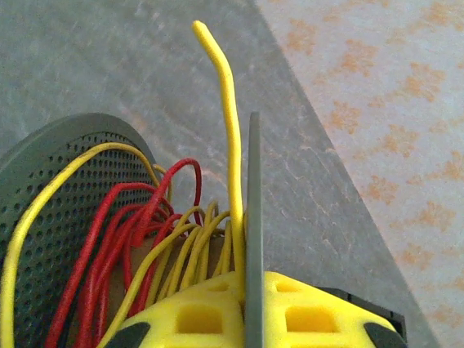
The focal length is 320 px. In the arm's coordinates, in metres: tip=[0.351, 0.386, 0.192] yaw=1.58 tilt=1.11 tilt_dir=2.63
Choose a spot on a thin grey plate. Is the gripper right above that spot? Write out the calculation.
Thin grey plate: pixel (254, 178)
Going straight down, the gripper lands at: (63, 303)
Error right in the picture ~ -0.021 m (as if seen from straight overhead; perspective puts the point's pixel right of the landing spot)
Error up in the picture ~ 0.022 m
Picture right, in the arm's axes = (cos(yaw), sin(yaw)) = (cos(1.58), sin(1.58)) = (-0.009, 1.000)
Picture up, in the arm's axes = (-sin(yaw), cos(yaw)) = (-1.000, -0.009)
Move = error right * picture right + error up * picture up = -0.021 * (-0.009, 1.000) + 0.022 * (-1.000, -0.009) = (-0.022, -0.021) m
Target = tip + move = (0.351, 0.386) + (-0.022, -0.021) = (0.329, 0.365) m
Distance to move = sqrt((-0.022)**2 + (-0.021)**2) = 0.030 m
Lined up (within 0.02 m)? 0.030 >= 0.02, so no
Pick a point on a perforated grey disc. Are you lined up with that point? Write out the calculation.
Perforated grey disc: pixel (71, 201)
Going straight down, the gripper lands at: (63, 303)
Error right in the picture ~ -0.040 m (as if seen from straight overhead; perspective puts the point's pixel right of the landing spot)
Error up in the picture ~ 0.030 m
Picture right, in the arm's axes = (cos(yaw), sin(yaw)) = (cos(1.58), sin(1.58)) = (-0.009, 1.000)
Picture up, in the arm's axes = (-sin(yaw), cos(yaw)) = (-1.000, -0.009)
Move = error right * picture right + error up * picture up = -0.040 * (-0.009, 1.000) + 0.030 * (-1.000, -0.009) = (-0.030, -0.040) m
Target = tip + move = (0.351, 0.386) + (-0.030, -0.040) = (0.321, 0.346) m
Distance to move = sqrt((-0.030)**2 + (-0.040)**2) = 0.050 m
Lined up (within 0.02 m)? 0.050 >= 0.02, so no
